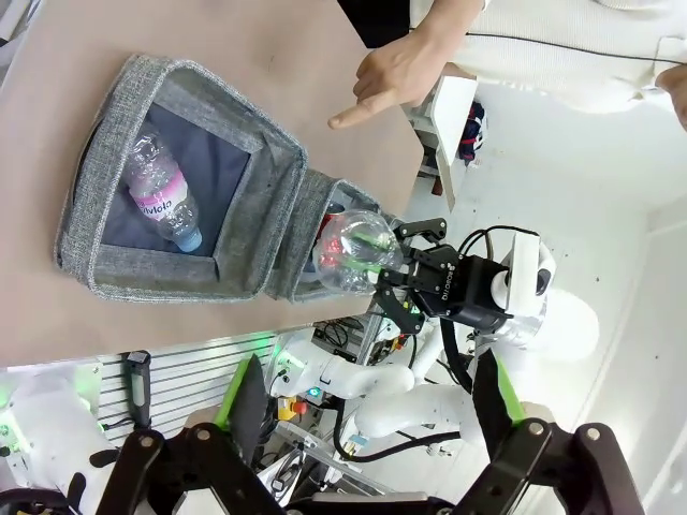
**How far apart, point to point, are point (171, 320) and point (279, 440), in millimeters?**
approximately 973 mm

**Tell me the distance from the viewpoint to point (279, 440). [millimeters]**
approximately 1289 mm

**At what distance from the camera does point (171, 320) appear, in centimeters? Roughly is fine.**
approximately 49 cm

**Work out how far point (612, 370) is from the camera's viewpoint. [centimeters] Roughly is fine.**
approximately 294 cm

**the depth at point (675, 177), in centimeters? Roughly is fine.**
approximately 217 cm

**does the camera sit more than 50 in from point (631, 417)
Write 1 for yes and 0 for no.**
1

